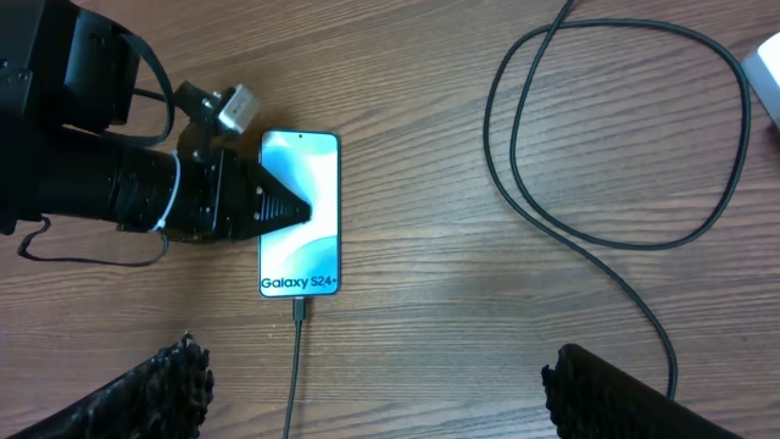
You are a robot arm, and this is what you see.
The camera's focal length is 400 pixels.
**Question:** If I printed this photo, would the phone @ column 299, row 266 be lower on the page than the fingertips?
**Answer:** Nope.

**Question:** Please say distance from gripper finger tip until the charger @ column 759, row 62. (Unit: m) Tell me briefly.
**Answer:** Roughly 0.373 m.

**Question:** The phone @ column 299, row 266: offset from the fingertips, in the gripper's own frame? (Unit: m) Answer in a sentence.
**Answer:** The gripper should go 0.083 m to the left, 0.124 m down and 0.246 m forward.

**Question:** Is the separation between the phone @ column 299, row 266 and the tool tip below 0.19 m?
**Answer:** nope

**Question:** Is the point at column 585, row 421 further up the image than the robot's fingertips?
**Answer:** Nope.

